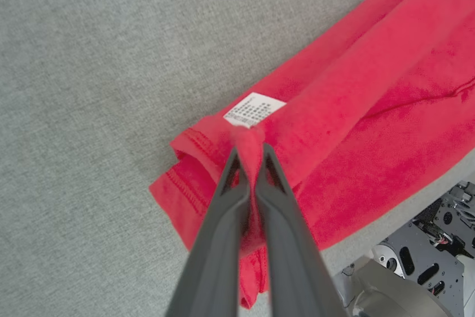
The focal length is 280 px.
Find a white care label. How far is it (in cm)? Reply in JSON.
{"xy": [253, 111], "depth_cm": 15.1}
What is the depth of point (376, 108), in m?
0.199
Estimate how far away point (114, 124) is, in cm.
14.9
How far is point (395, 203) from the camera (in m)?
0.202
